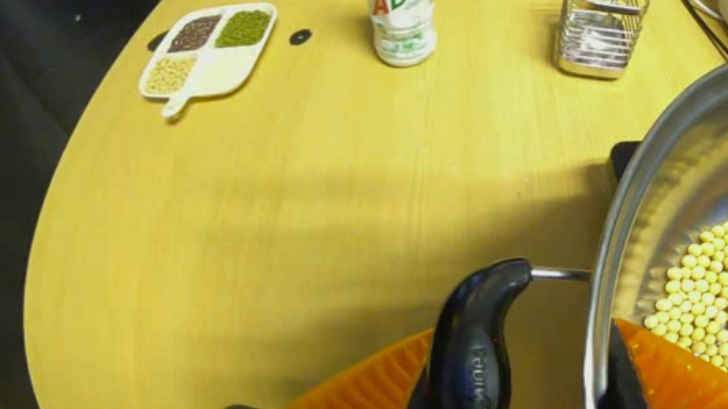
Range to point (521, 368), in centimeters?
26.5 cm
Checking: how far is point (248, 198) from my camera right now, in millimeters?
383 mm
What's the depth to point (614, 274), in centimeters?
10.3 cm
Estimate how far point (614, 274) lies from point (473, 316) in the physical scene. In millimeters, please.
41 mm
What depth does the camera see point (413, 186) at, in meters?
0.357 m
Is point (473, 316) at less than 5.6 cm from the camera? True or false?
False
